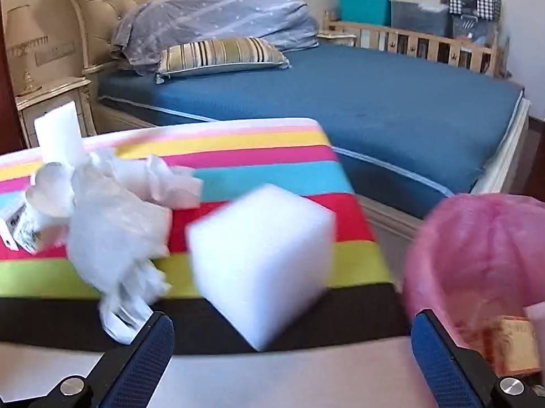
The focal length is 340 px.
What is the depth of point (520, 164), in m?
2.19
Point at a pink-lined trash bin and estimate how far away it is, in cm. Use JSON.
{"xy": [484, 257], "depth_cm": 28.9}
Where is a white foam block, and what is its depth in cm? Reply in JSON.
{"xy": [264, 252], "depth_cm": 15.7}
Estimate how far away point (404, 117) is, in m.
0.88
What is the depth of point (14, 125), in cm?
62.7
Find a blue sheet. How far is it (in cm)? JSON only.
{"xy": [416, 129], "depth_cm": 81.2}
